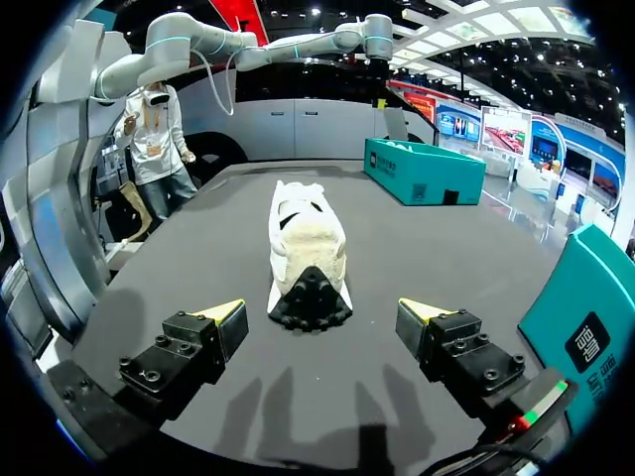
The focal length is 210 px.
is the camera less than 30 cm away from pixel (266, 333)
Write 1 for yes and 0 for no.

1

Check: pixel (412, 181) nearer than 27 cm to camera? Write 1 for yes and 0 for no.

0

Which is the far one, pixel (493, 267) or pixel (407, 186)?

pixel (407, 186)

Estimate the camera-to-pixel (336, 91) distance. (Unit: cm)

about 226.3 cm

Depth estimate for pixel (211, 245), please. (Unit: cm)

about 34.2 cm

